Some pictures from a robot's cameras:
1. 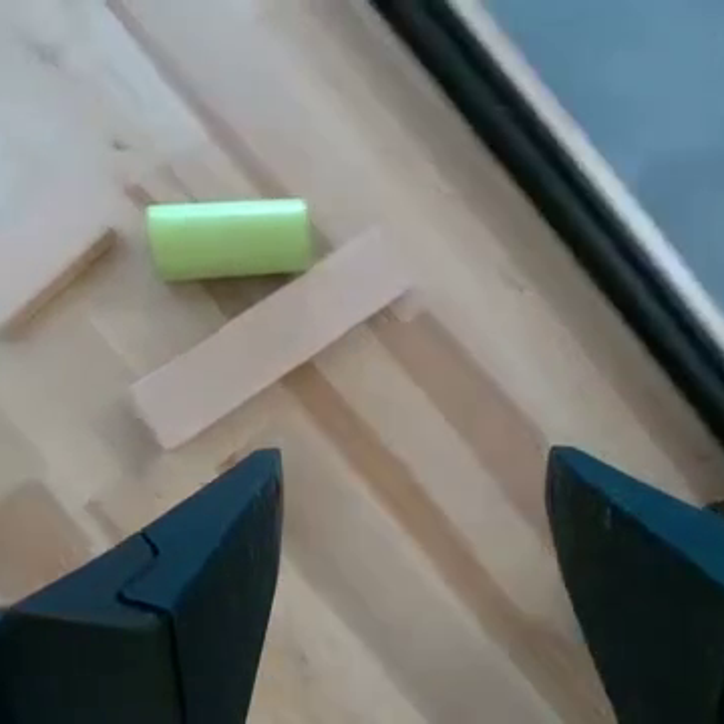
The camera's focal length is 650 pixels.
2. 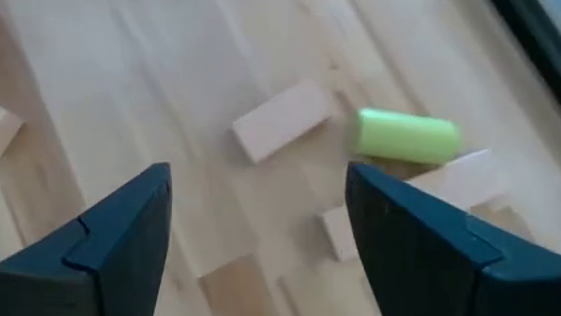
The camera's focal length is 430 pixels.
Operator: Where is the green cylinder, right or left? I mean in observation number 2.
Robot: right
